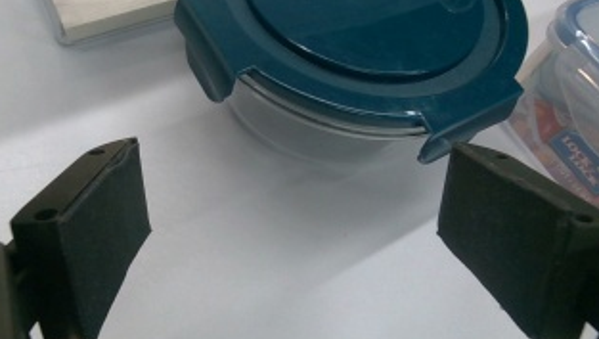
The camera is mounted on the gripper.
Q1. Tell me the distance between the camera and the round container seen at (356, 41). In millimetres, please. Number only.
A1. 168

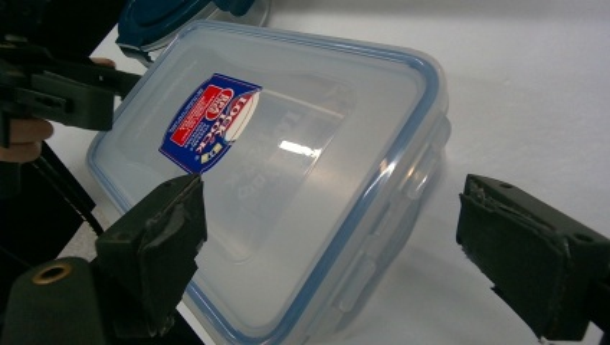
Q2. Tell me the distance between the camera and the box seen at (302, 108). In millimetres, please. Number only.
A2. 127

